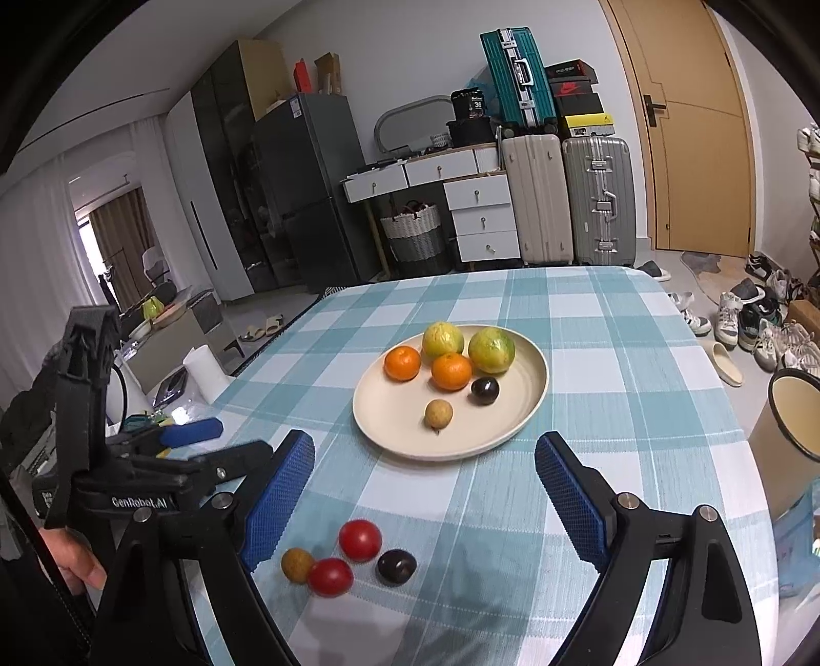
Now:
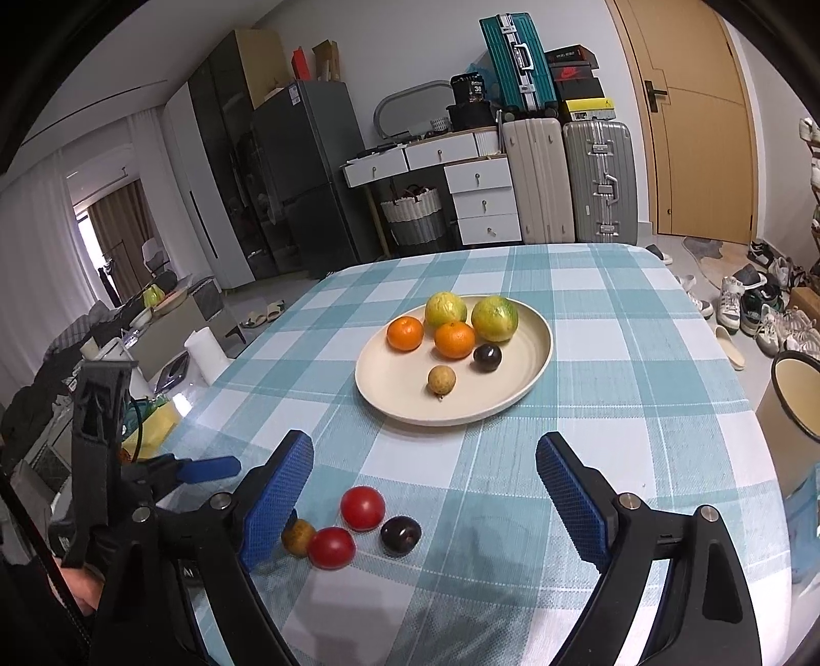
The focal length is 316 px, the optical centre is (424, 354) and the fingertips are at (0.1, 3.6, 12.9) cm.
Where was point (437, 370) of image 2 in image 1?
[435, 405]
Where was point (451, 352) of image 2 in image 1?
[447, 384]
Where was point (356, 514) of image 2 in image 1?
[354, 545]
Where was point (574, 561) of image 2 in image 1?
[563, 592]
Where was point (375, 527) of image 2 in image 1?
[372, 558]
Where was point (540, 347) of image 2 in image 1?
[536, 379]
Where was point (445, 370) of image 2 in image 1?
[442, 405]
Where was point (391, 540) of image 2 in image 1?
[388, 572]
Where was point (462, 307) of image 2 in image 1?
[459, 338]
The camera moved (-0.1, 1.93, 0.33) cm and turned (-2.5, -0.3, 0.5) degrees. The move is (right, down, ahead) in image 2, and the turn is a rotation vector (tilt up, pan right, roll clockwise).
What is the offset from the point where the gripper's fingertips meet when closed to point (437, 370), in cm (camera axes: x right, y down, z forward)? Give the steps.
Same point in image 1: (435, 405)
Lens distortion: small
With the camera's turn undone = (435, 405) rotated by (2.5, 0.3, -0.5) degrees = (437, 391)
Parallax in y = 391 - 370 = 21 px
Pixels from centre = 391 - 354 = 37 px
Depth = (focal length * move down - pixels from centre * move ahead) / parallax = (316 * 1.93 - 37 * 0.33) / 21 = (609.88 - 12.21) / 21 = 597.67 / 21 = 28.5 cm
Right of the camera = (x - centre x) * depth / focal length = (437 - 424) * 28.5 / 316 = 1.2 cm
Down from the camera = (y - centre y) * depth / focal length = (370 - 354) * 28.5 / 316 = 1.4 cm
From the fingertips = (right, down, depth) - fingertips = (1.2, 1.4, 28.5) - (0.1, 3.6, 12.9) = (1.1, -2.2, 15.6) cm
If I closed now, would that point be between the fingertips? no
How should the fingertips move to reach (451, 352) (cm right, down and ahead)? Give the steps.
Same point in image 1: (447, 384)
Lens distortion: small
With the camera's turn undone = (447, 384) rotated by (2.5, 0.3, -0.5) degrees = (449, 370)
Parallax in y = 370 - 352 = 18 px
Pixels from centre = 370 - 354 = 16 px
Depth = (focal length * move down - pixels from centre * move ahead) / parallax = (316 * 1.93 - 16 * 0.33) / 18 = (609.88 - 5.28) / 18 = 604.6 / 18 = 33.6 cm
Right of the camera = (x - centre x) * depth / focal length = (451 - 424) * 33.6 / 316 = 2.9 cm
Down from the camera = (y - centre y) * depth / focal length = (352 - 354) * 33.6 / 316 = -0.2 cm
From the fingertips = (right, down, depth) - fingertips = (2.9, -0.2, 33.6) - (0.1, 3.6, 12.9) = (2.8, -3.8, 20.7) cm
If I closed now, would that point be between the fingertips? no
